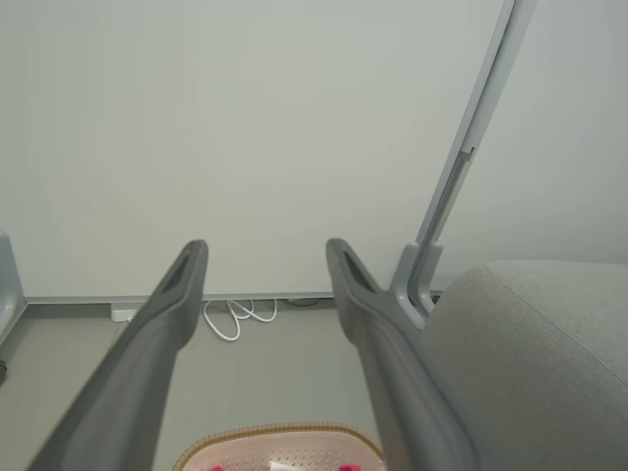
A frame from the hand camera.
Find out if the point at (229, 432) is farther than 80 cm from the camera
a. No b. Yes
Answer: a
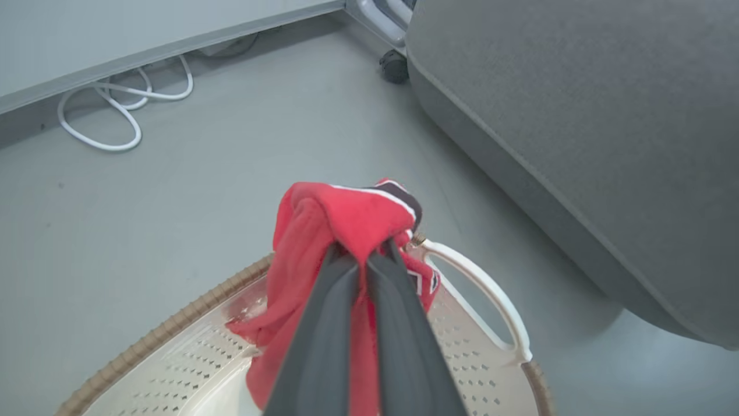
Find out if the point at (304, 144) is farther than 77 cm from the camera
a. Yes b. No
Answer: b
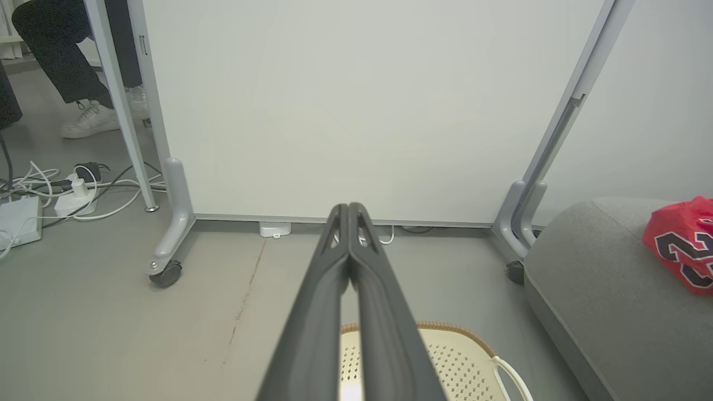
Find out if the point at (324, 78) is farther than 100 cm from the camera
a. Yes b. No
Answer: b
